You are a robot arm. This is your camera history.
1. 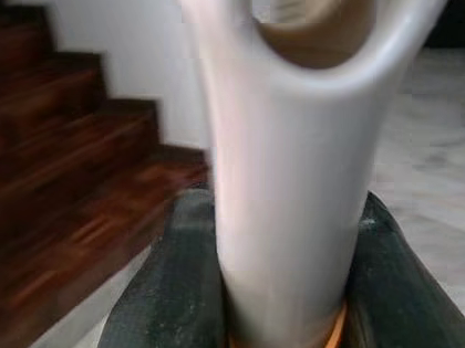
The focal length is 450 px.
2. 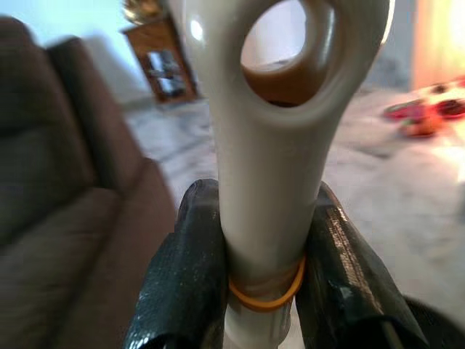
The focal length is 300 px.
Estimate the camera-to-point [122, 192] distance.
Approx. 77.8 centimeters
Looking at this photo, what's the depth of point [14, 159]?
Approx. 68.5 centimeters
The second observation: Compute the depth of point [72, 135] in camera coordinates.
Approx. 70.2 centimeters
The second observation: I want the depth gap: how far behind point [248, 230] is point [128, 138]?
Approx. 77.4 centimeters
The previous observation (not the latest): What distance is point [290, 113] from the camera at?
Approx. 6.1 centimeters
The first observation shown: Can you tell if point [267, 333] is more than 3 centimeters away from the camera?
Yes
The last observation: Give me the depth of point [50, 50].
Approx. 70.7 centimeters
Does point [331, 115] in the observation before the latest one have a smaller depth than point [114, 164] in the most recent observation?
Yes
